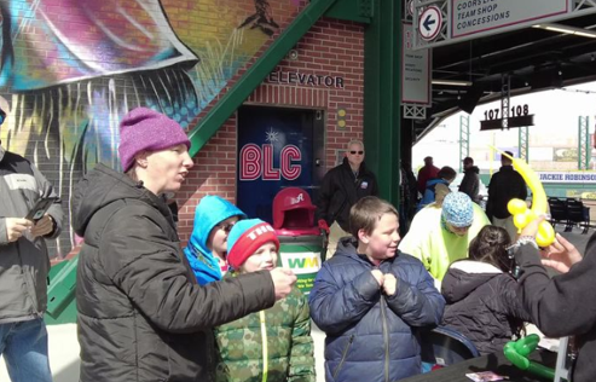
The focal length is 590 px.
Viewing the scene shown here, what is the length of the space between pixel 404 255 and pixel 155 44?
4.43 metres

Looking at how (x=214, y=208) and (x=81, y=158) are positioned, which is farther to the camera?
(x=81, y=158)

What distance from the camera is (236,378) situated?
7.90 ft

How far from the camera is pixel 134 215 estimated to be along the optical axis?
1.88m

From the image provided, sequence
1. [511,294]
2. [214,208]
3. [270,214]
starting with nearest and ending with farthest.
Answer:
[214,208], [511,294], [270,214]

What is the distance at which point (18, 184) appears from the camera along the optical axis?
298 cm

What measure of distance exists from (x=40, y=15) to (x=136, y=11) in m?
0.97

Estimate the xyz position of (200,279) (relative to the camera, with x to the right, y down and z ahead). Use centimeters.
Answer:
(-44, 39, 264)

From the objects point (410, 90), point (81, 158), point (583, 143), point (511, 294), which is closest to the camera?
point (511, 294)

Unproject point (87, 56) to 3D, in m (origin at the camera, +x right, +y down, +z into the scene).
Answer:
(-2.18, -1.40, 6.03)

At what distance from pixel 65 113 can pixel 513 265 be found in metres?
4.56

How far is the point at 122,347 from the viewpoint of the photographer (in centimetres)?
192

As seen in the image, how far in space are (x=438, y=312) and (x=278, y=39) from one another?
4937mm

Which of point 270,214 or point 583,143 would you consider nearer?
point 270,214

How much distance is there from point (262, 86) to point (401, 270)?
461cm

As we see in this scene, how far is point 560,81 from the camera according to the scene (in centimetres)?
1627

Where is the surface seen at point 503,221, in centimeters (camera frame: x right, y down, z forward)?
(374, 55, 1087)

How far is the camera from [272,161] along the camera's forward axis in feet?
24.2

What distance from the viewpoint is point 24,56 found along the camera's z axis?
18.8 ft

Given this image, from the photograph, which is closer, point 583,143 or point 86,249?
point 86,249

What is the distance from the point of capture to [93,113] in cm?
608

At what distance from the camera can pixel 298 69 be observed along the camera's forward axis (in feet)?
23.9

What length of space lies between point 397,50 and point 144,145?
640 centimetres
